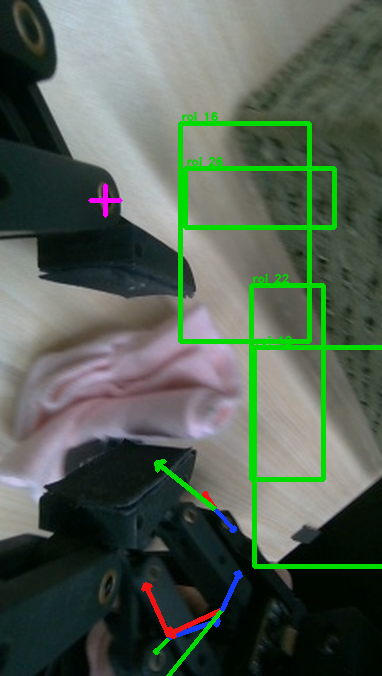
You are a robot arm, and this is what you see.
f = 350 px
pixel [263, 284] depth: 15 cm
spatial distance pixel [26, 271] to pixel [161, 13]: 8 cm
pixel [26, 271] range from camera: 11 cm
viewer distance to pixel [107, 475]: 8 cm
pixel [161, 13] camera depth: 9 cm
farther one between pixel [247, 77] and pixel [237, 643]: Pixel [237, 643]
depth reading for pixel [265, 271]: 15 cm
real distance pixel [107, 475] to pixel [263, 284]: 11 cm
